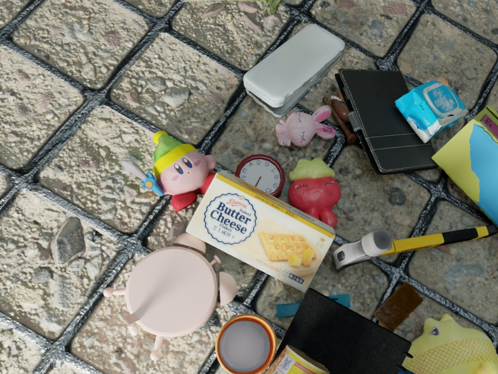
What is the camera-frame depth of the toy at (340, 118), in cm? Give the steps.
Edge pixels: (331, 96), (354, 143)
Physical span across the line of sight ≈ 9.6 cm
Apparent span = √((354 − 331)² + (143 − 96)²) = 52 px
Focal length ≈ 490 px
Distance from the camera = focal length × physical span ÷ apparent span = 490 × 9.6 ÷ 52 = 90.5 cm
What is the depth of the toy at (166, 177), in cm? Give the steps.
Edge pixels: (121, 160), (186, 207)
Physical span across the line of sight ≈ 13.0 cm
Apparent span = √((186 − 121)² + (207 − 160)²) = 80 px
Distance from the camera = focal length × physical span ÷ apparent span = 490 × 13.0 ÷ 80 = 79.6 cm
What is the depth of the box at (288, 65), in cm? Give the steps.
Edge pixels: (255, 101), (329, 31)
Physical span across the line of sight ≈ 18.7 cm
Apparent span = √((329 − 255)² + (101 − 31)²) = 102 px
Distance from the camera = focal length × physical span ÷ apparent span = 490 × 18.7 ÷ 102 = 89.8 cm
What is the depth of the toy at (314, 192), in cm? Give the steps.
Edge pixels: (315, 158), (316, 218)
Physical span across the line of sight ≈ 10.3 cm
Apparent span = √((316 − 315)² + (218 − 158)²) = 60 px
Distance from the camera = focal length × physical span ÷ apparent span = 490 × 10.3 ÷ 60 = 84.1 cm
